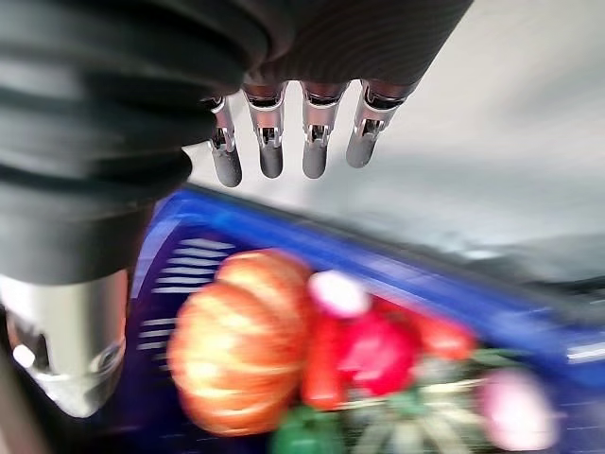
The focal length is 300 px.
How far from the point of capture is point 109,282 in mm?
63

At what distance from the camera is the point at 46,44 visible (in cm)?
3.9

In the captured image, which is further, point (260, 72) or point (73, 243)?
point (260, 72)

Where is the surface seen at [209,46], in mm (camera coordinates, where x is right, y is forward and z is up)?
(-13, 50, 32)

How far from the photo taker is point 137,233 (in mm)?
62

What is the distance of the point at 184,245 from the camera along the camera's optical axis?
31.9 cm

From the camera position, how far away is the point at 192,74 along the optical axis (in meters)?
0.049

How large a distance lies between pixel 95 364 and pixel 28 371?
13mm

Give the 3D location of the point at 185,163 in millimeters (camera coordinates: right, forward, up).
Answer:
(-23, 67, 18)

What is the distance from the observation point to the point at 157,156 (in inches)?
2.16

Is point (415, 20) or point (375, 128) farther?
point (375, 128)

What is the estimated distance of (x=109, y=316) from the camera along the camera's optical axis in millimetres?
68

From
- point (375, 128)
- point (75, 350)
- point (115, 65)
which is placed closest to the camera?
point (115, 65)

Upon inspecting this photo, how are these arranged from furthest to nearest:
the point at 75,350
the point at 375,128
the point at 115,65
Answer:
the point at 375,128, the point at 75,350, the point at 115,65

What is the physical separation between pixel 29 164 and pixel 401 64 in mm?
88

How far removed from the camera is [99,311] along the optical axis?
0.065 meters

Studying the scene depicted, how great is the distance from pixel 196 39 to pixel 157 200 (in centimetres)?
2.9

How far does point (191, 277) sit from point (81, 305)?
11.23 inches

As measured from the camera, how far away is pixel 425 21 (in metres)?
0.067

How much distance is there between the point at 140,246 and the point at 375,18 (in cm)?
7.2

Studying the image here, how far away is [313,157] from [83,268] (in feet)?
0.447

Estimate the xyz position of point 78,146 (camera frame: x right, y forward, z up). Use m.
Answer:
(-0.030, 0.043, 0.014)

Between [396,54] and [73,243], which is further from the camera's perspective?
[396,54]
